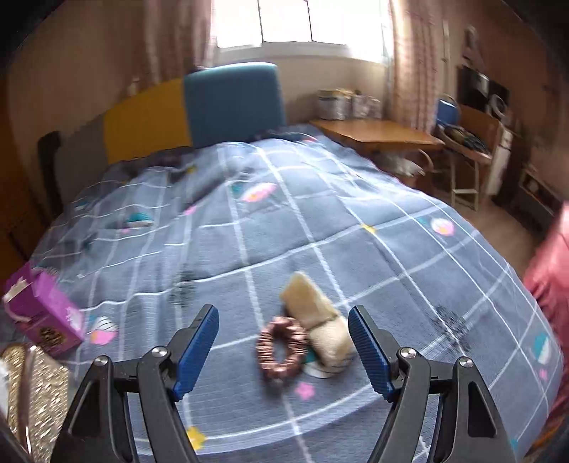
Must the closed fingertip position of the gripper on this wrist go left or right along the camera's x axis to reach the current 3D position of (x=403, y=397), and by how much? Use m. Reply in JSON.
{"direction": "right", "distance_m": 0.036}

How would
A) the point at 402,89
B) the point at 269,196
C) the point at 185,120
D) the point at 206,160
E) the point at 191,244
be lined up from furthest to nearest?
the point at 402,89
the point at 185,120
the point at 206,160
the point at 269,196
the point at 191,244

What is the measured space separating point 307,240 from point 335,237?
4.6 cm

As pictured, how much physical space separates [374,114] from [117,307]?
1.424 m

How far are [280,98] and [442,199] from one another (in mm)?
1286

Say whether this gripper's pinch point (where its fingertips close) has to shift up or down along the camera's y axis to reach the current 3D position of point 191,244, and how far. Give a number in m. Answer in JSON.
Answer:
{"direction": "up", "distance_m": 0.044}

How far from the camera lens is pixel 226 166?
0.474 meters

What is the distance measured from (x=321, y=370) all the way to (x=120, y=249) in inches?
18.43

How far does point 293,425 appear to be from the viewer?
0.522ft

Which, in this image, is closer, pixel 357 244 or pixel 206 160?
pixel 357 244

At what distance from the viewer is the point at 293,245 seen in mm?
335

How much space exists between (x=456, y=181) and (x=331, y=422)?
74.13 inches

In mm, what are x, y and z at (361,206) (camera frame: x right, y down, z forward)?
(152, -82, 400)

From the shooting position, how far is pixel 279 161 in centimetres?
48.6

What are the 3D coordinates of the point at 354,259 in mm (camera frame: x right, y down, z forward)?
(103, 15, 305)

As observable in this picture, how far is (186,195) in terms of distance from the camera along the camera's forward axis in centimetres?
49.4

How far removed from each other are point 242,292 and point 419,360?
0.246m

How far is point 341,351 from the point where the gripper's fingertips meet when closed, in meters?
0.108

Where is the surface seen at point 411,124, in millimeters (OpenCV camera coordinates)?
(760, -738, 975)

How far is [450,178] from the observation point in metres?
1.187

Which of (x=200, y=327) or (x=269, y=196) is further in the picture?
(x=269, y=196)

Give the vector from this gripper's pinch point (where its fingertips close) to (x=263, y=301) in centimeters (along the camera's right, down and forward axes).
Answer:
(-2.6, 3.1, 14.3)

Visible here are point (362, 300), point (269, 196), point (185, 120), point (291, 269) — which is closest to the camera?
point (362, 300)

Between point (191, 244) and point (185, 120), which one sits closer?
point (191, 244)

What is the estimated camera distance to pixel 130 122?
60.6 cm

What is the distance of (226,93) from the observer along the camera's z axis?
0.664 m

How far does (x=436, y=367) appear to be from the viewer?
61 millimetres
